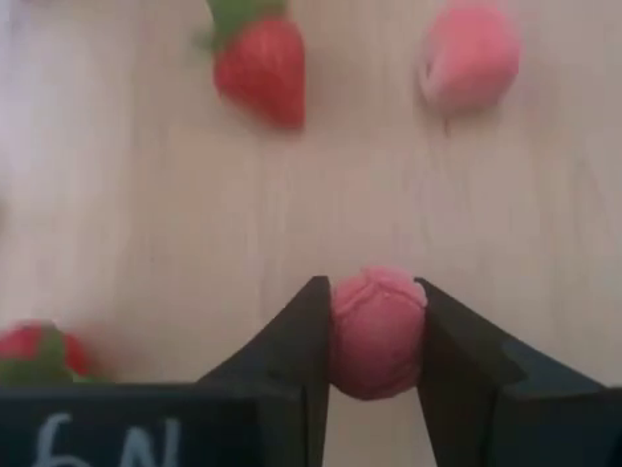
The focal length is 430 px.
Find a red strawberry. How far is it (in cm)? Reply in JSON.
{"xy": [257, 72], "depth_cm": 13.2}
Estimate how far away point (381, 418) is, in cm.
13.1
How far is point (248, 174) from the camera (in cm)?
14.9
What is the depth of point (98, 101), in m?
0.16
